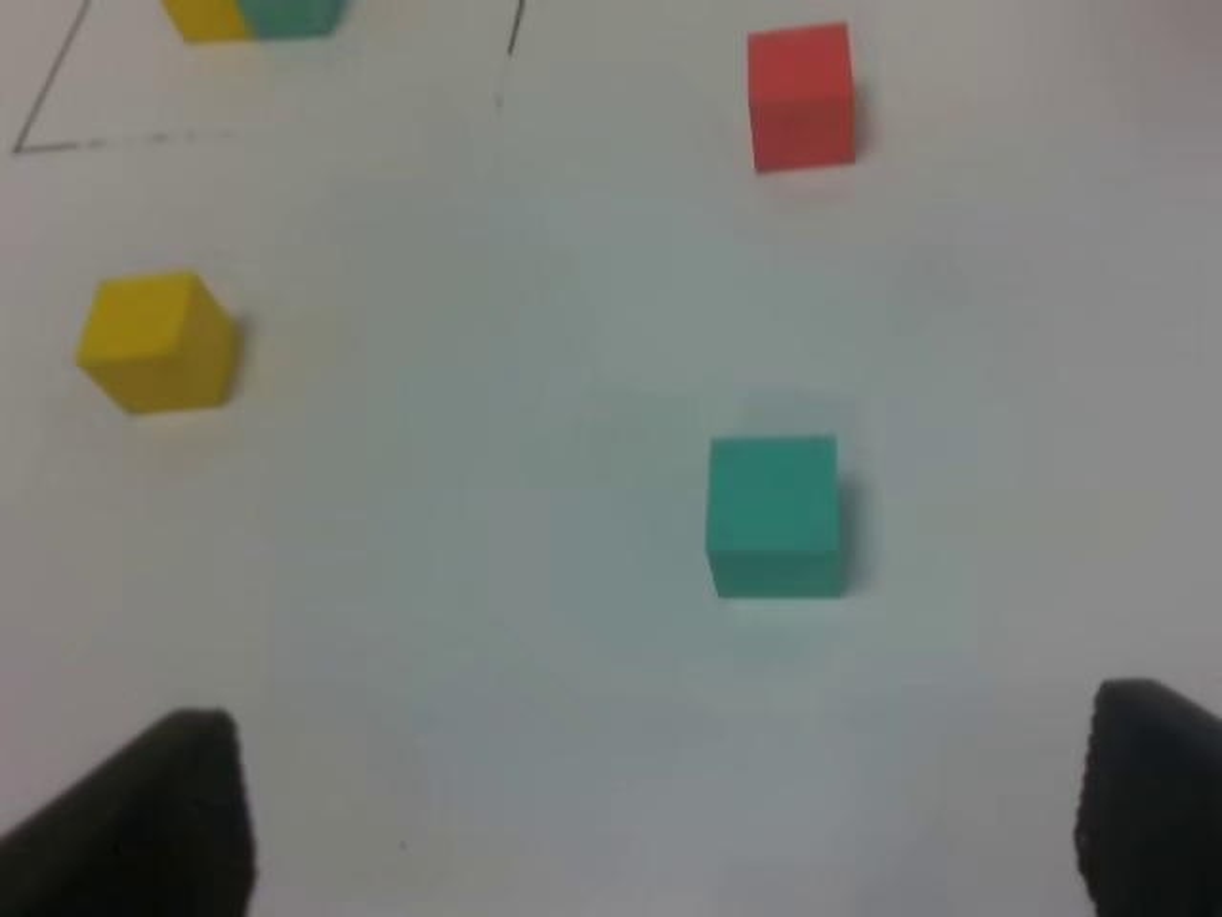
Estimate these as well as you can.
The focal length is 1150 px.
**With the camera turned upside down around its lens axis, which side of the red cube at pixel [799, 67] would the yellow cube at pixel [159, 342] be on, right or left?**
right

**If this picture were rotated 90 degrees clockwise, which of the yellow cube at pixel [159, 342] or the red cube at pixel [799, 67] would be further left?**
the yellow cube

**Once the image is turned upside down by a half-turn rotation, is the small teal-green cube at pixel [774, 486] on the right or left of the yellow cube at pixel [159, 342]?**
left

